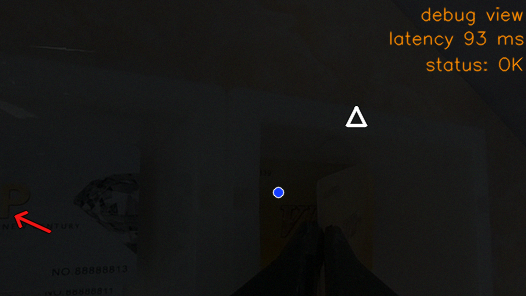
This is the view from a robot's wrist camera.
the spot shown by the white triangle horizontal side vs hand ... right
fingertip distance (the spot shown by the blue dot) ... 2.2 inches
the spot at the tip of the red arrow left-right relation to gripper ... left
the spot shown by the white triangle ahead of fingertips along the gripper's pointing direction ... 1.4 inches
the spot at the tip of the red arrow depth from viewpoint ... 5.7 inches
